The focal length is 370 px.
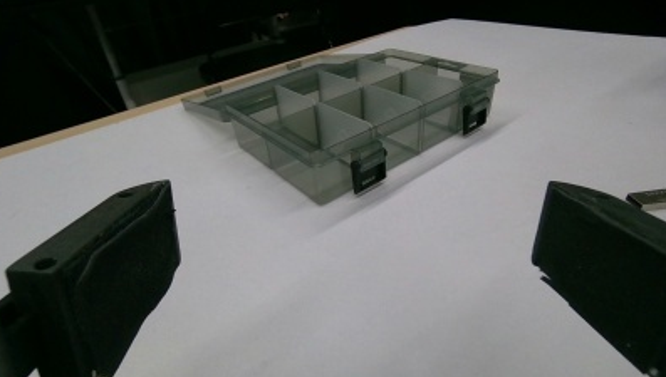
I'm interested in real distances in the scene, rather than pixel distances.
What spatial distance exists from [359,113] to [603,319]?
25.8 centimetres

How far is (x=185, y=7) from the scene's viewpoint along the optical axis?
1.470m

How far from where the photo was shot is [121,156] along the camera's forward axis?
0.333 meters

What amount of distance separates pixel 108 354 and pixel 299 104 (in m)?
0.253

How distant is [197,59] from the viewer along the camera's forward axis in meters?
1.565

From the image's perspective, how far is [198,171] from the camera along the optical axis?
29.8cm

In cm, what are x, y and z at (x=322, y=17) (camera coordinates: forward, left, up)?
(162.0, 4.6, 75.9)

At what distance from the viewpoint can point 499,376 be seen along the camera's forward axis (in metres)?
0.143

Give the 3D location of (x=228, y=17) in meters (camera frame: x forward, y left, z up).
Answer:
(1.541, 0.441, 0.725)

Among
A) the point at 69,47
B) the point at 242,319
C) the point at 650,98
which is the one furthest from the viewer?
the point at 69,47

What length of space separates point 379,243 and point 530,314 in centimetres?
8.2

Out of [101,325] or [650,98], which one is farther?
[650,98]

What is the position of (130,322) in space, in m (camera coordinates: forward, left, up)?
(0.072, 0.041, -0.027)

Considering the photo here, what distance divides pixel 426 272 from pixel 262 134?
0.146m

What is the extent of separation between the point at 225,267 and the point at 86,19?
1.610m

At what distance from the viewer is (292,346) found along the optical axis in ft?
0.531

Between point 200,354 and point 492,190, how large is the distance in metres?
0.199

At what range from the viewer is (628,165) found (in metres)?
0.254

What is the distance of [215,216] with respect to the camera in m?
0.246

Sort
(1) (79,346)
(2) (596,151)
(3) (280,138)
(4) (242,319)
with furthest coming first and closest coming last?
(2) (596,151)
(3) (280,138)
(4) (242,319)
(1) (79,346)

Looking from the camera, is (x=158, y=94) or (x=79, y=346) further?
(x=158, y=94)

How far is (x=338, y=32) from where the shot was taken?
1664mm

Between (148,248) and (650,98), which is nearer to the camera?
(148,248)
